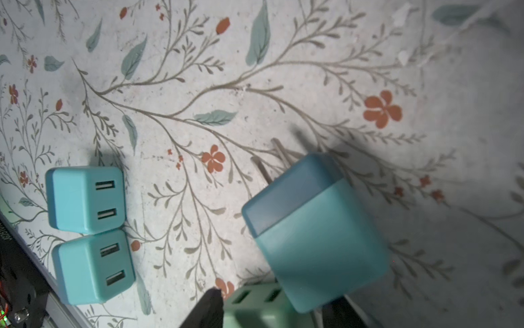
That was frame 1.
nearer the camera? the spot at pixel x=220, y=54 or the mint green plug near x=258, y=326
The mint green plug near x=258, y=326 sits closer.

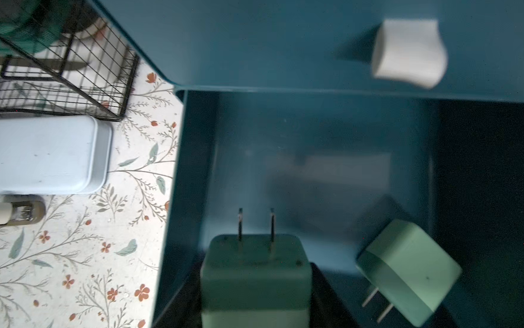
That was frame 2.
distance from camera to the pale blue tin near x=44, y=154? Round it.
It's roughly 9 inches from the lens.

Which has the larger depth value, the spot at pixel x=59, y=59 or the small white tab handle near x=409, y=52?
Looks like the spot at pixel x=59, y=59.

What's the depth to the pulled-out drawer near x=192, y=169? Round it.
Approximately 5 inches.

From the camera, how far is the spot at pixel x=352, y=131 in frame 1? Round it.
Maybe 4 inches.

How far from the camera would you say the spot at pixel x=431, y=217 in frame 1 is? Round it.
3 inches, roughly.

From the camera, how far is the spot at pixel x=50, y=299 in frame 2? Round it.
Depth: 9 inches.

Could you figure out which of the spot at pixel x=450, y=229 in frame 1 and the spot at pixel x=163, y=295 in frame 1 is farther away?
The spot at pixel x=163, y=295 in frame 1 is the farther one.

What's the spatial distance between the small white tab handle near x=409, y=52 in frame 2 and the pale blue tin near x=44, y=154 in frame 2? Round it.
About 14 inches, straight-line.

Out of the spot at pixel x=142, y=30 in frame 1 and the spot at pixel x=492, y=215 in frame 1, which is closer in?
The spot at pixel x=492, y=215 in frame 1 is closest.

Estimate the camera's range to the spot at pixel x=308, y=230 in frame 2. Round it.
Roughly 6 inches.

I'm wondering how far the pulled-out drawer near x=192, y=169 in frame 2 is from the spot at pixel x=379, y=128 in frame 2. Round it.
Approximately 6 inches.

